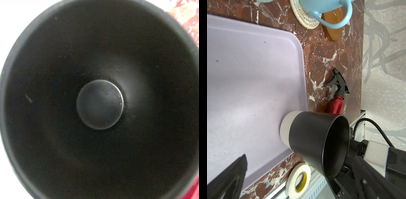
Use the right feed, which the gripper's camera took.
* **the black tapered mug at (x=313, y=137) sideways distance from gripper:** right by 0.02 m
